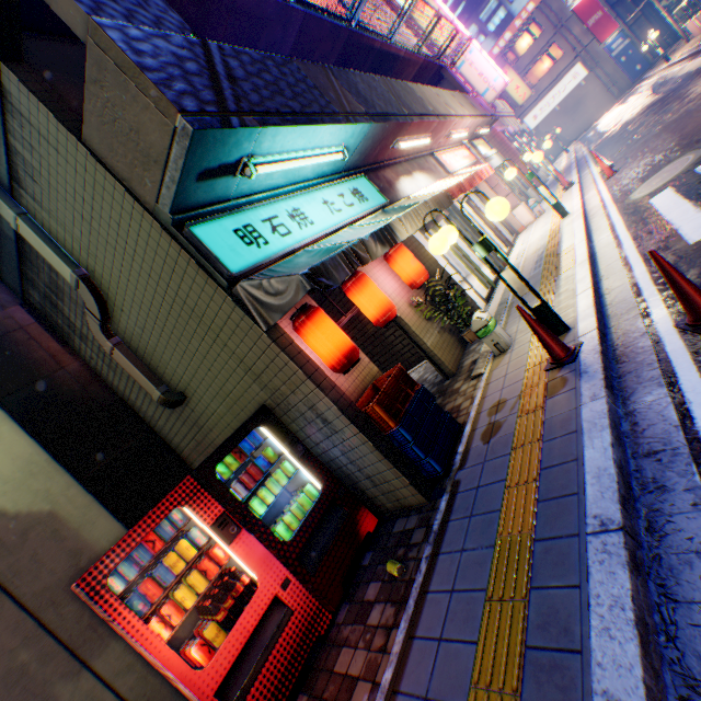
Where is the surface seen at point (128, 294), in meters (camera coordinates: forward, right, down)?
(4.71, -2.98, -0.76)

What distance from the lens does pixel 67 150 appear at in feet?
12.6

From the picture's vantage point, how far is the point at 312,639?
337cm

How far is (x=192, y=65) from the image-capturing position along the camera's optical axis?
3.46 m

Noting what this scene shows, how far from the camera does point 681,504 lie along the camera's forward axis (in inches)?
86.5

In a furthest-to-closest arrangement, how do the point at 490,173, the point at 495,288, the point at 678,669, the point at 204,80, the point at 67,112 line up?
the point at 490,173, the point at 495,288, the point at 67,112, the point at 204,80, the point at 678,669

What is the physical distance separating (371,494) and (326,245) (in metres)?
3.21

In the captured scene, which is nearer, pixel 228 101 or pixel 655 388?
pixel 655 388

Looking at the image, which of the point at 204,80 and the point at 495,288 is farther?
the point at 495,288

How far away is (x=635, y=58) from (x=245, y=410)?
49674mm

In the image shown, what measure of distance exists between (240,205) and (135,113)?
141cm

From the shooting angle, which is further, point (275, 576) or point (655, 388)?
point (275, 576)

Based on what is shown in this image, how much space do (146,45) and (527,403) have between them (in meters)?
5.20

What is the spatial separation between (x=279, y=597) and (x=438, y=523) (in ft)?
5.66

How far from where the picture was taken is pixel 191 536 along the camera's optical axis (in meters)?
3.38

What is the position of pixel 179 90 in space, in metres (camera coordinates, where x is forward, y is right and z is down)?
(3.13, -1.53, -2.33)

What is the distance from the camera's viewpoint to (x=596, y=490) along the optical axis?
2.48 metres

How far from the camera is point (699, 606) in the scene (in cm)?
177

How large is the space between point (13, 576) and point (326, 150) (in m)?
6.01

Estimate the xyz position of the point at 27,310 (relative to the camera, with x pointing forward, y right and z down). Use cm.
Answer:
(646, -595, -74)

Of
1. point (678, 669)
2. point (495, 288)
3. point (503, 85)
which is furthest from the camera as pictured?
point (503, 85)

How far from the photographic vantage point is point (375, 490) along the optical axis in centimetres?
432

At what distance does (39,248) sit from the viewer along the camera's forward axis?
4.70m
